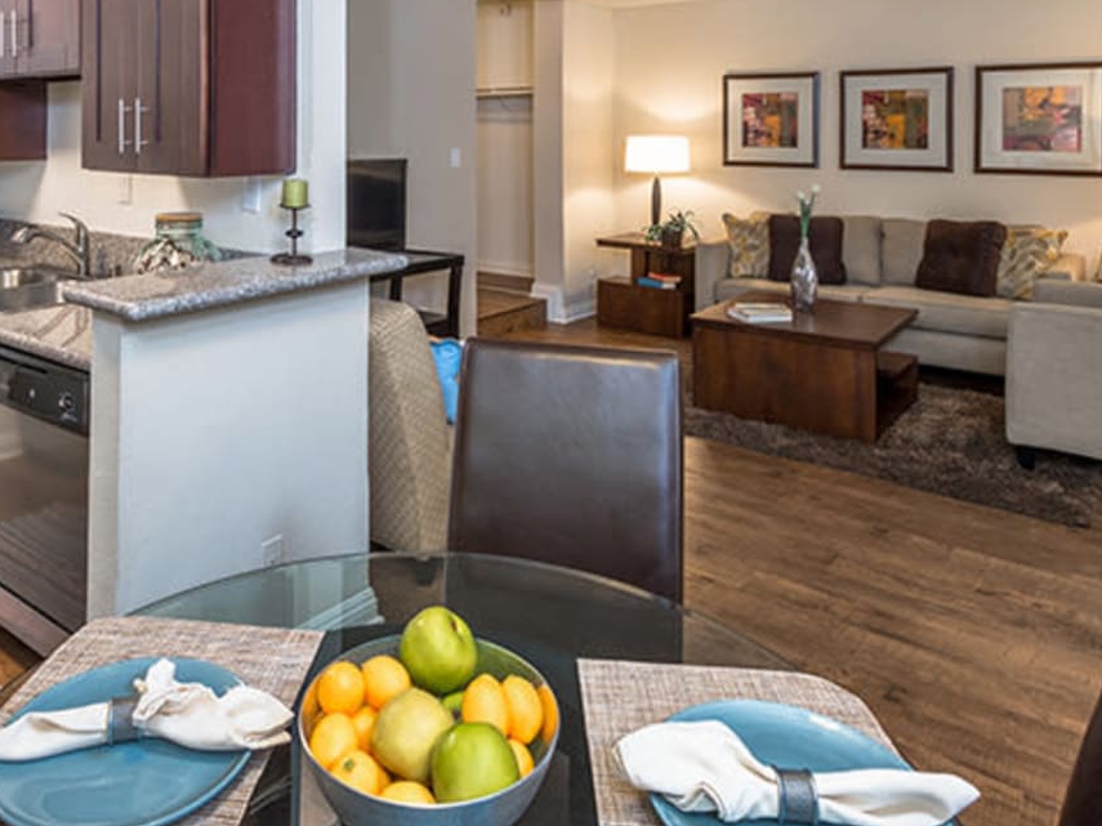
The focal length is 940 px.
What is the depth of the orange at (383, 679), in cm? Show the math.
Edges: (365, 700), (408, 671)
Real span ≈ 5.3 cm
Apparent span = √((408 − 365)² + (700 − 671)²) = 52 px
Depth = focal length × real span ÷ apparent span = 940 × 5.3 ÷ 52 = 95.8 cm
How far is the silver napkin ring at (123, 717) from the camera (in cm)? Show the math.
Edges: (124, 697), (123, 742)
Real span ≈ 4.6 cm
Apparent span = √((124 − 123)² + (742 − 697)²) = 45 px
Depth = focal length × real span ÷ apparent span = 940 × 4.6 ÷ 45 = 96.1 cm
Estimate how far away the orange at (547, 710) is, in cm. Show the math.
Edges: (547, 685), (549, 742)
Real span ≈ 5.8 cm
Apparent span = √((549 − 547)² + (742 − 685)²) = 57 px
Depth = focal length × real span ÷ apparent span = 940 × 5.8 ÷ 57 = 95.6 cm
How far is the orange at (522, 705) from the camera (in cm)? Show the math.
Edges: (518, 676), (527, 744)
Real span ≈ 6.8 cm
Apparent span = √((527 − 518)² + (744 − 676)²) = 69 px
Depth = focal length × real span ÷ apparent span = 940 × 6.8 ÷ 69 = 92.6 cm
